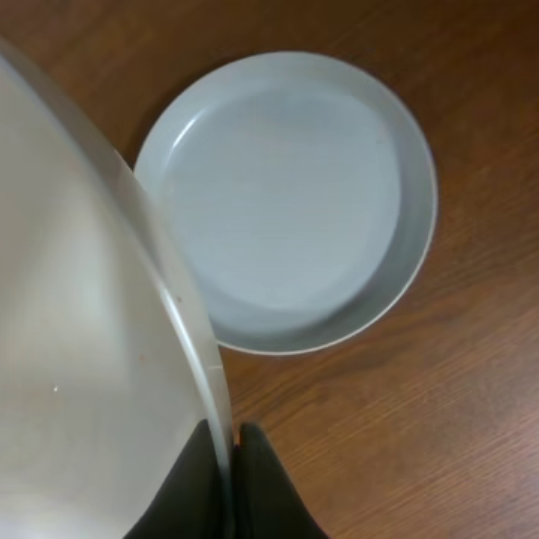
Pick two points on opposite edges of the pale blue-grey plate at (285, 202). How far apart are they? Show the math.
Physical size: about 18.4 cm
Edge pixels: (234, 62), (365, 326)
Size in the image = sqrt((365 - 234)^2 + (326 - 62)^2) = 295 px
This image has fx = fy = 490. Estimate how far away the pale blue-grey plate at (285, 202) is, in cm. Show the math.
Depth = focal length * physical size / size in the image = 490 * 18.4 / 295 = 30.6 cm
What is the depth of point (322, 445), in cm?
30.2
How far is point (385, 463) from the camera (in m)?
0.293
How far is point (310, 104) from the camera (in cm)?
31.3
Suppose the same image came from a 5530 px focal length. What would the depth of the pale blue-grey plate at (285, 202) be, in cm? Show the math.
Depth = focal length * physical size / size in the image = 5530 * 18.4 / 295 = 344.9 cm
